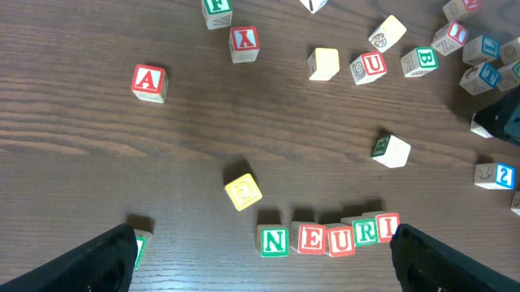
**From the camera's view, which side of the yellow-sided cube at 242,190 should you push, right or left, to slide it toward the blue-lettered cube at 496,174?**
left

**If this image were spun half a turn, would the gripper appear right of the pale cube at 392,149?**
yes

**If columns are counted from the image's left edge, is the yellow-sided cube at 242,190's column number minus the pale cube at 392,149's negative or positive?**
negative

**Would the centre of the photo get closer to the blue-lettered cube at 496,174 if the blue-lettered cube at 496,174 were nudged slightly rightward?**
no

